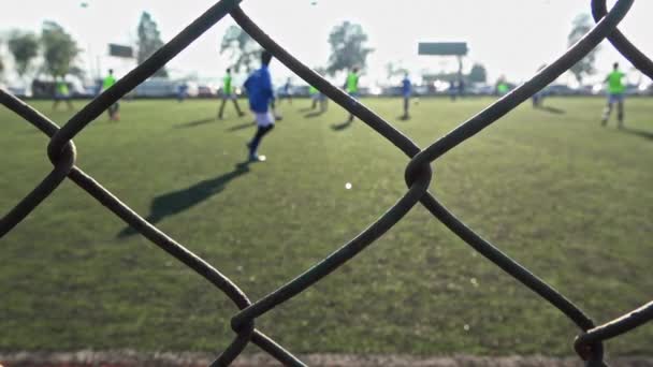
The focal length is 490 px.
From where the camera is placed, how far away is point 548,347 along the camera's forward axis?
10.3 feet

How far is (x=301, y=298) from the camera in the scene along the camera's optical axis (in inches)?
152

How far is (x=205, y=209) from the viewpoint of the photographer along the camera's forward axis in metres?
6.55

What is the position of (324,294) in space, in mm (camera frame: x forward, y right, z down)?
(3939, -13, 886)

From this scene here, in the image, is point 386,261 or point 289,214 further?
point 289,214

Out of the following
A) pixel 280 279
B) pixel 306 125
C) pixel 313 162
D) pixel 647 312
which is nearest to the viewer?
pixel 647 312

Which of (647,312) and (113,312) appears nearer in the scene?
(647,312)

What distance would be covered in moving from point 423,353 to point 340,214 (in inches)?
130

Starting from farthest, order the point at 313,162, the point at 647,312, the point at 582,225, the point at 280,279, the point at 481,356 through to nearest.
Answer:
the point at 313,162, the point at 582,225, the point at 280,279, the point at 481,356, the point at 647,312

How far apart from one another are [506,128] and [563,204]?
38.0ft

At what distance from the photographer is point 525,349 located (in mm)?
3125

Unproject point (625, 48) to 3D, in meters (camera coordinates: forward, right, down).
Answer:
(0.70, 0.42, -0.19)

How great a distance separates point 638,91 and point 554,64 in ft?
217

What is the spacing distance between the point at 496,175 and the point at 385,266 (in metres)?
5.10

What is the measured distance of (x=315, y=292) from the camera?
13.1 ft

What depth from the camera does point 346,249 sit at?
0.73 meters

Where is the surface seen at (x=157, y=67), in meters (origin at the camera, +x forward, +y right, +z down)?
(0.70, -0.24, -0.17)

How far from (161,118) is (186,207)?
680 inches

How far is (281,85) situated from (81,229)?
50.9 metres

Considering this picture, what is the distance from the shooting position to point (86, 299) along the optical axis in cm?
382

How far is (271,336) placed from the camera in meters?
3.32

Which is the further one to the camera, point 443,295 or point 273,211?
point 273,211

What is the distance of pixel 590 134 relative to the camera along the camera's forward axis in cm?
1492
